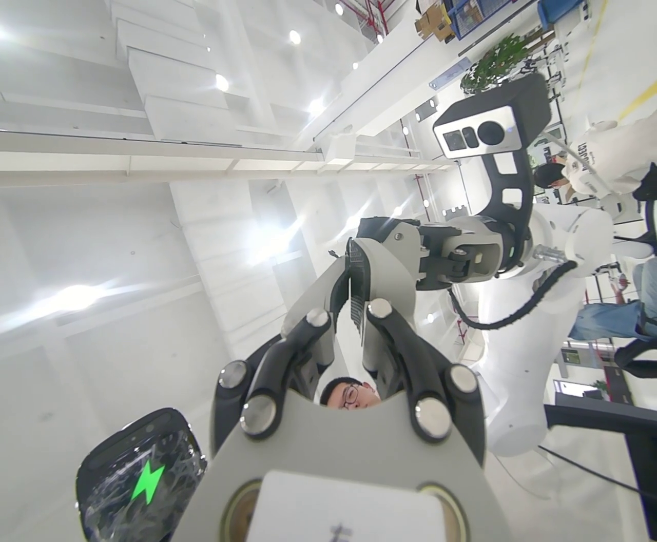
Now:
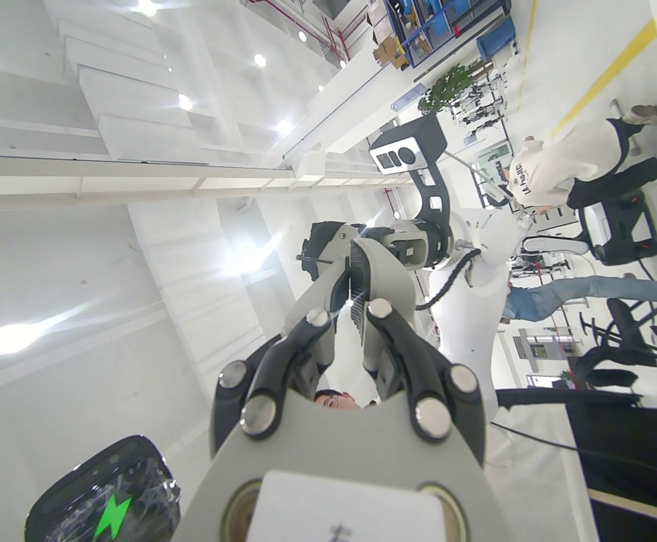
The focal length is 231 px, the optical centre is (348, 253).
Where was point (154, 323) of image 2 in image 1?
[191, 295]
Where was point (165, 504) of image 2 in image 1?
[193, 477]
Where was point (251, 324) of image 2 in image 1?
[277, 302]
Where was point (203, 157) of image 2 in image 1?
[237, 138]
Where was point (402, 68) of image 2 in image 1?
[446, 40]
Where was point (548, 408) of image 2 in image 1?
[601, 436]
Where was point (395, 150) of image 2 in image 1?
[474, 125]
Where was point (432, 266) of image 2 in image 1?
[496, 275]
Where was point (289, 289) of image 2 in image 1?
[313, 272]
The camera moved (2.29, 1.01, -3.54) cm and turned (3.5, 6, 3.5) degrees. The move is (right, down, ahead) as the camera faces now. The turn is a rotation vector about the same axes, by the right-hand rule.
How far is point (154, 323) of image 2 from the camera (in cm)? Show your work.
In image 1: (191, 295)
Lens distortion: small
With the camera's turn undone = (191, 295) rotated by (-3.5, -6, -3.5) degrees = (154, 325)
Shift in y = 325 - 323 = 2 px, too small to triangulate
Estimated depth ~ 387.4 cm
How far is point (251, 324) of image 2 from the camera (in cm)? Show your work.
In image 1: (277, 302)
Lens distortion: small
With the camera's turn undone = (277, 302) rotated by (-3.5, -6, -3.5) degrees = (252, 324)
Shift in x = 252 - 251 = 1 px, too small to triangulate
Estimated depth ~ 488.6 cm
